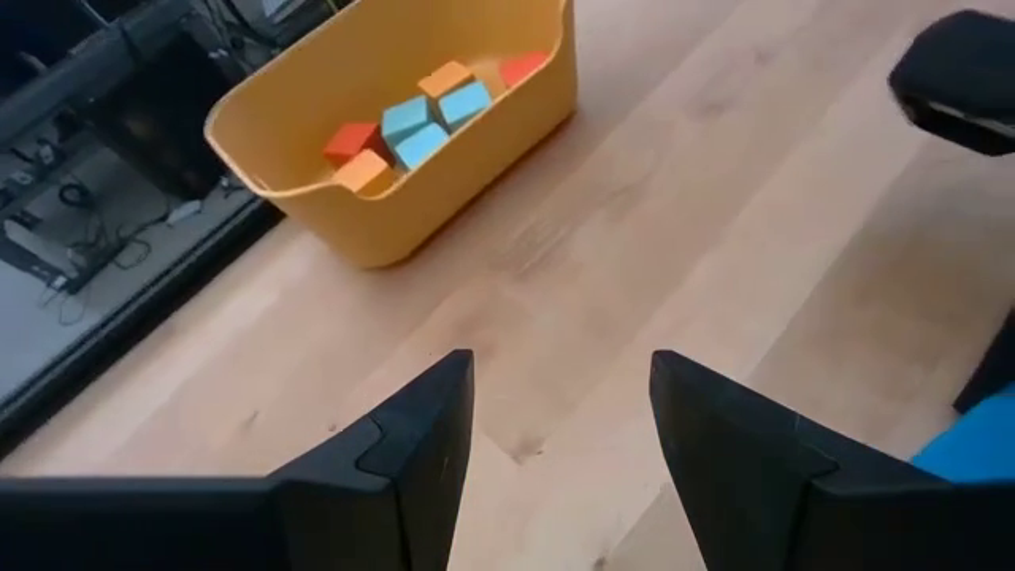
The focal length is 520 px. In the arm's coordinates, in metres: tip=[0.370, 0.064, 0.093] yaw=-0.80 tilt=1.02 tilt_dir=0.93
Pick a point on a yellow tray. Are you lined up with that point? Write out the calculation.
Yellow tray: pixel (351, 70)
Going straight down, the gripper lands at: (612, 508)
Error right in the picture ≈ -0.136 m
Error up in the picture ≈ 0.274 m
Picture right, in the arm's axes = (cos(yaw), sin(yaw)) = (cos(-0.80), sin(-0.80)) = (0.697, -0.717)
Picture up, in the arm's axes = (-sin(yaw), cos(yaw)) = (0.717, 0.697)
Move = error right × picture right + error up × picture up = -0.136 × (0.697, -0.717) + 0.274 × (0.717, 0.697) = (0.102, 0.288) m
New position = tip + move = (0.370, 0.064) + (0.102, 0.288) = (0.472, 0.352) m
Distance to move = √(0.102² + 0.288²) = 0.306 m
Lined up (within 0.02 m)? 0.306 ≥ 0.02, so no
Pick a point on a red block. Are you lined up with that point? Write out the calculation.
Red block: pixel (357, 135)
Going straight down, the gripper lands at: (612, 508)
Error right in the picture ≈ -0.131 m
Error up in the picture ≈ 0.227 m
Picture right, in the arm's axes = (cos(yaw), sin(yaw)) = (cos(-0.80), sin(-0.80)) = (0.697, -0.717)
Picture up, in the arm's axes = (-sin(yaw), cos(yaw)) = (0.717, 0.697)
Move = error right × picture right + error up × picture up = -0.131 × (0.697, -0.717) + 0.227 × (0.717, 0.697) = (0.071, 0.252) m
New position = tip + move = (0.370, 0.064) + (0.071, 0.252) = (0.441, 0.316) m
Distance to move = √(0.071² + 0.252²) = 0.262 m
Lined up (within 0.02 m)? 0.262 ≥ 0.02, so no
